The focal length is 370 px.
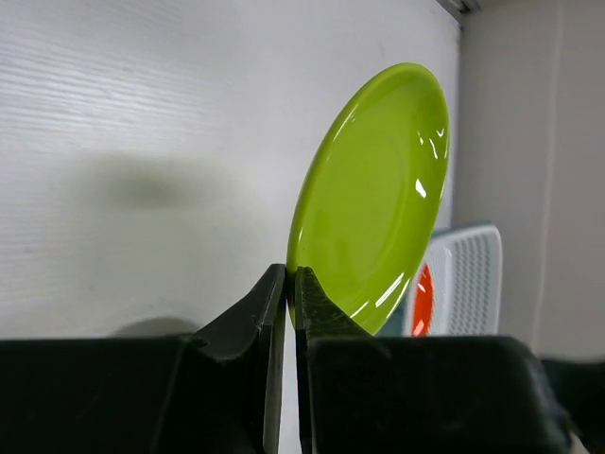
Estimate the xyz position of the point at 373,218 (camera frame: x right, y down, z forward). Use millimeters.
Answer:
(37, -7, 202)

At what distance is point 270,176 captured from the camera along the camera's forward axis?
1.114ft

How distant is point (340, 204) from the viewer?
17.1cm

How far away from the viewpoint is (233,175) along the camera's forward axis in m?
0.31

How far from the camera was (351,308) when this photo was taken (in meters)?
0.20

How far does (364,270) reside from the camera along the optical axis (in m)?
0.21

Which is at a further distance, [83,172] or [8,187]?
[83,172]

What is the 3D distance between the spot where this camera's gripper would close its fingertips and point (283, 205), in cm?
20.9

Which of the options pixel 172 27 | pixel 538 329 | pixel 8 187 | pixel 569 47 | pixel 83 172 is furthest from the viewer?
pixel 538 329

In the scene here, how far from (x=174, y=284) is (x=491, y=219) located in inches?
24.82

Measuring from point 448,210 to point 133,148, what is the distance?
57.8 centimetres

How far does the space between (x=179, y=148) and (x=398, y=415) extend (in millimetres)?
272

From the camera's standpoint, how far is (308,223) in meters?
0.15

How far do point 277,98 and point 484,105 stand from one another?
0.52 m

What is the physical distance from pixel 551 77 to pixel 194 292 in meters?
0.68

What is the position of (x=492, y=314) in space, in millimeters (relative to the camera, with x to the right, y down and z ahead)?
(326, 143, 640)

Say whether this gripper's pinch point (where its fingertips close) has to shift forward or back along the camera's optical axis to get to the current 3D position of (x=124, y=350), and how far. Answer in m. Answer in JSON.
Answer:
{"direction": "back", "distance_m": 0.116}

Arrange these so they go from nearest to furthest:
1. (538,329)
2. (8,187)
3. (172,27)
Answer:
(8,187), (172,27), (538,329)

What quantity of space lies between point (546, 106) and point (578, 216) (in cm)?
19.5

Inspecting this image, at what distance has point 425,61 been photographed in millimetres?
553

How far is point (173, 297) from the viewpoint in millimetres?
277

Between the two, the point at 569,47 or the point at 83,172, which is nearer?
the point at 83,172

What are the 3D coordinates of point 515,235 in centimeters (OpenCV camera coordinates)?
(39.1, 0.7, 68.3)

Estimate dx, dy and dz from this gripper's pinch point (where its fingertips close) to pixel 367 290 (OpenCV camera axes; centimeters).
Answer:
(4.1, 1.7, 6.2)

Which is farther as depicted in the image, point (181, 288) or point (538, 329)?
point (538, 329)

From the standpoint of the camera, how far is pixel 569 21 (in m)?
0.60

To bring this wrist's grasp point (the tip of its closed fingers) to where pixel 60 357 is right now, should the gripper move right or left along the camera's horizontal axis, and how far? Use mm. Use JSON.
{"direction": "left", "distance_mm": 16}
